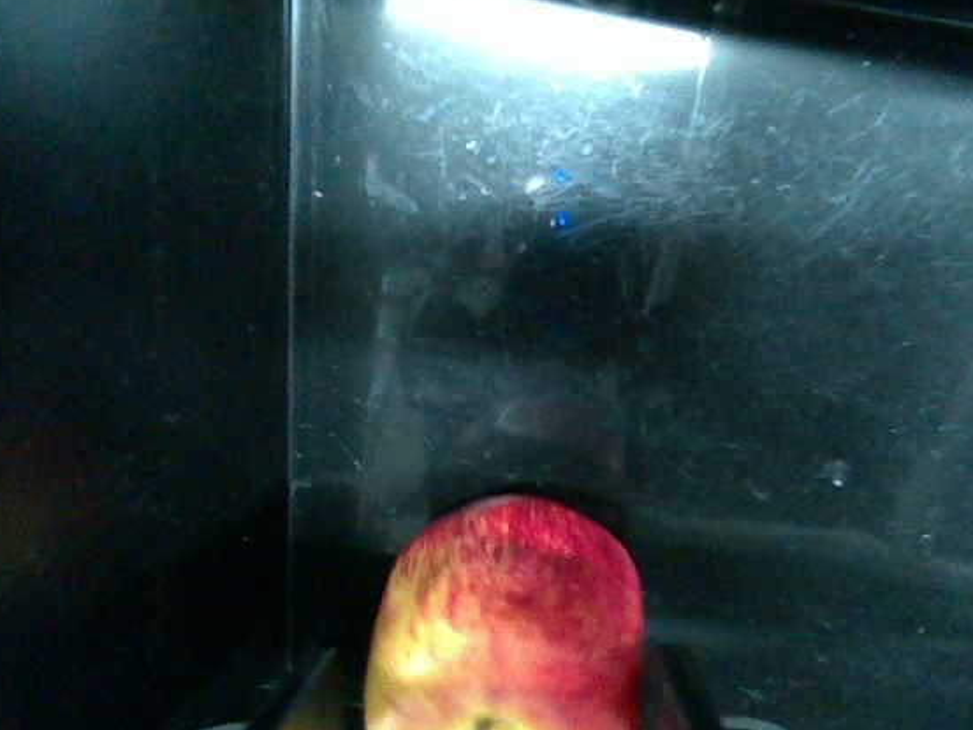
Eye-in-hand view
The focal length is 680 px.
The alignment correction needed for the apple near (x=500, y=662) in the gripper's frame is 0.2 cm to the right and 1.6 cm up.
